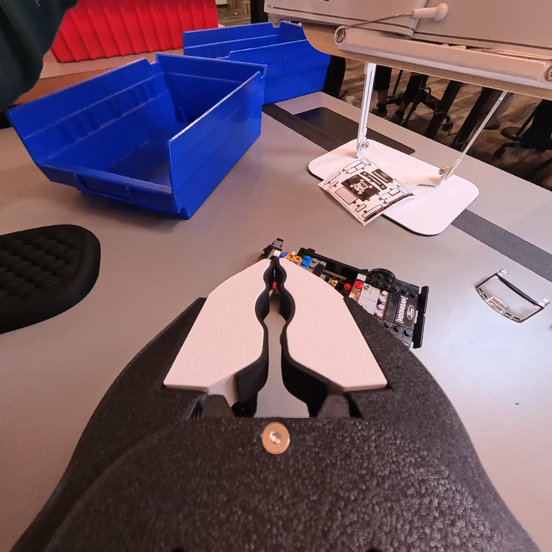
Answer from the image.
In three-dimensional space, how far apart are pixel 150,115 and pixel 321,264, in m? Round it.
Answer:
I'd say 0.43 meters.
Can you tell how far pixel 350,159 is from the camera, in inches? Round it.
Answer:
Its depth is about 16 inches.
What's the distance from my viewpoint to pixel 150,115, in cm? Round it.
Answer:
The camera is 42 centimeters from pixel 150,115.
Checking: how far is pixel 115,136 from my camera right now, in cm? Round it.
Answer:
Maybe 37 centimeters.
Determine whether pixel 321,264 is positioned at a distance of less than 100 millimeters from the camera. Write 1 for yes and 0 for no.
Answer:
0
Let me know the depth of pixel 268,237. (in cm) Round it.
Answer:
The camera is 29 centimeters from pixel 268,237.
